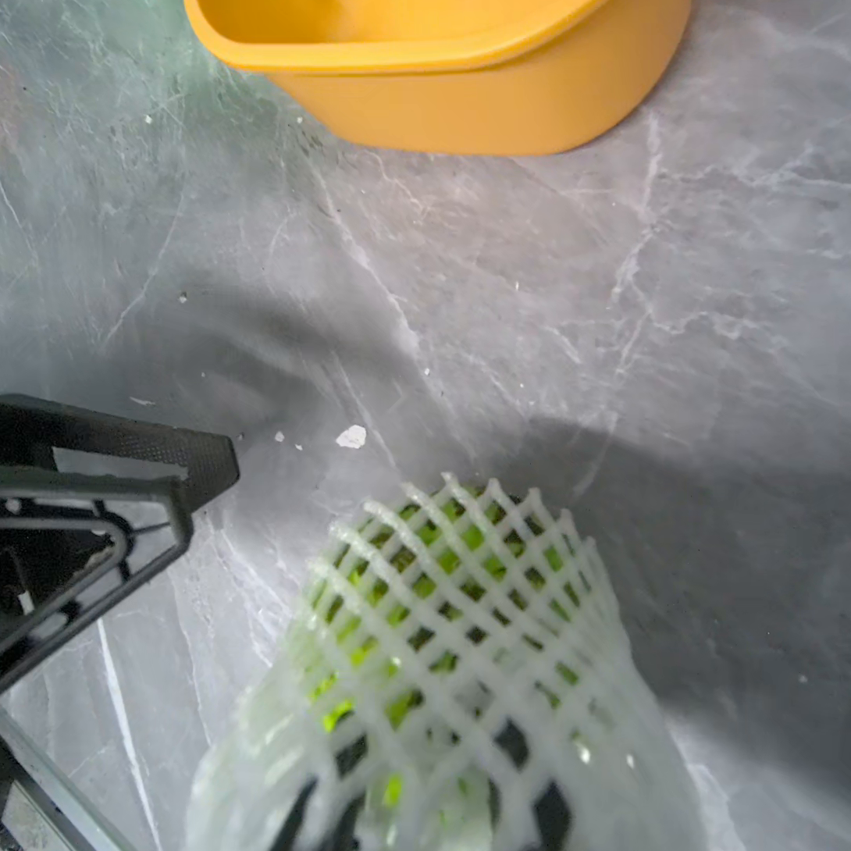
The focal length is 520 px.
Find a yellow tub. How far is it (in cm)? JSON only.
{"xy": [422, 68], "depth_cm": 13.1}
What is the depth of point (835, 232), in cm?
14.2
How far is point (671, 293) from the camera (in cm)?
15.8
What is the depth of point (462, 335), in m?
0.187
